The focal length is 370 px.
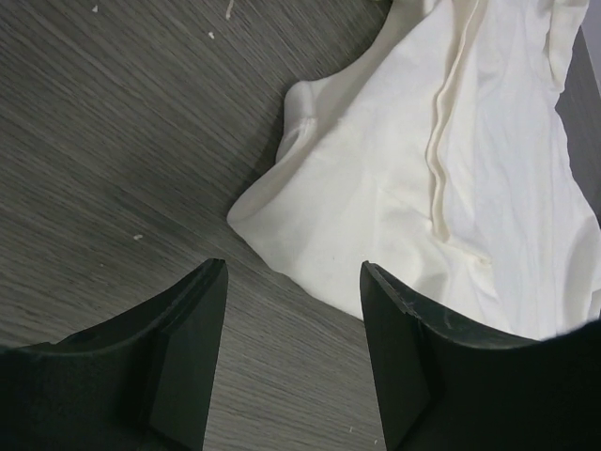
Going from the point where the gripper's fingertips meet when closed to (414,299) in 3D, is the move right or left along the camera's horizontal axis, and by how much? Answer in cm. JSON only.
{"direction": "right", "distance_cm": 3.5}

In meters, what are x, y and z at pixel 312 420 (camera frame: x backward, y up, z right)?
(-0.236, -0.124, 0.007)

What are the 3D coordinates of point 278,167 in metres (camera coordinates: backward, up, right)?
(-0.190, 0.031, -0.012)

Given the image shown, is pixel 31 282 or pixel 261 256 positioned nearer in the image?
pixel 31 282

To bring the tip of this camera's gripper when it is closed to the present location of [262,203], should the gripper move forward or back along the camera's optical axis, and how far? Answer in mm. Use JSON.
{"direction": "forward", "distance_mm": 35}

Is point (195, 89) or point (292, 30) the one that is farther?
point (292, 30)

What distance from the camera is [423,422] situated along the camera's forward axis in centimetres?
8.0

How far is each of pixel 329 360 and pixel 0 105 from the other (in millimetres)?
212

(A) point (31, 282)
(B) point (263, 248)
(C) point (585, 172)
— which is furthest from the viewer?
(C) point (585, 172)

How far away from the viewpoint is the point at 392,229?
0.246 metres

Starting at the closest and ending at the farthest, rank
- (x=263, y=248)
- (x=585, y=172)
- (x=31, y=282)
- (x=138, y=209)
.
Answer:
(x=31, y=282)
(x=138, y=209)
(x=263, y=248)
(x=585, y=172)

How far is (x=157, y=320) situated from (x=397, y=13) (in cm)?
24.9

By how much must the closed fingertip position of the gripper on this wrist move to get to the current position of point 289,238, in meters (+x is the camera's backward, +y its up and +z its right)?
(-0.041, 0.013, -0.003)

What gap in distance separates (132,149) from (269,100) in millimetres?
76

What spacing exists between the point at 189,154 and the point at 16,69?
0.227ft

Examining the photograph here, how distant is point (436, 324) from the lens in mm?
83

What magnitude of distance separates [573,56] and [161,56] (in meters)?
0.498

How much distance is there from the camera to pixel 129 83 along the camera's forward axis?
0.510 feet

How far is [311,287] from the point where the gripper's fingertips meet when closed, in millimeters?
57

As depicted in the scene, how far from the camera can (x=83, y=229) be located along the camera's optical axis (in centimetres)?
15.0

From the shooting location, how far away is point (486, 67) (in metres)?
0.319

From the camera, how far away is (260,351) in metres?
0.207

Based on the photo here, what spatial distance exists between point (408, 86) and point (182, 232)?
166 mm

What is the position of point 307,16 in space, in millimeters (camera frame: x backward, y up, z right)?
(-207, 119, 3)

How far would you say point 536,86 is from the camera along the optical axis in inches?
15.02

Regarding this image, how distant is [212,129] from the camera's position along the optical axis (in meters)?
0.179

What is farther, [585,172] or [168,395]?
[585,172]
